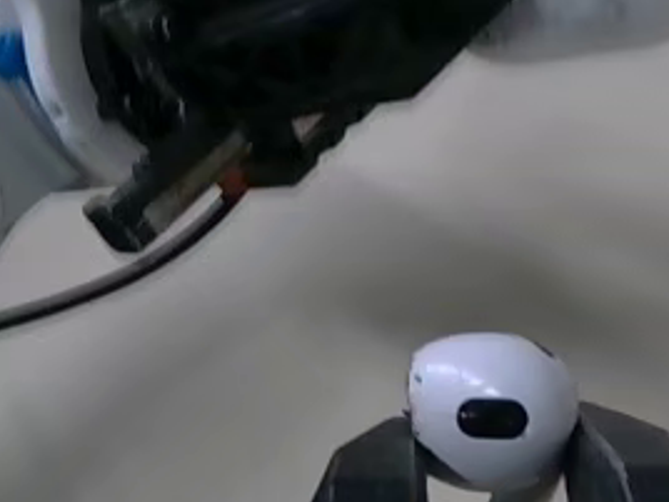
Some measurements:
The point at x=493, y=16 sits 156 millimeters from the camera.
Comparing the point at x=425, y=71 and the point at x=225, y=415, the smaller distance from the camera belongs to the point at x=425, y=71.
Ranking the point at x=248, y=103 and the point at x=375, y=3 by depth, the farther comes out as the point at x=248, y=103.
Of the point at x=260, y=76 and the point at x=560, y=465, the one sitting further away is the point at x=260, y=76.
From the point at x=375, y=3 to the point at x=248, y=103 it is 50 millimeters.
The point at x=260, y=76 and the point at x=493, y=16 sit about 58 millimeters from each other.
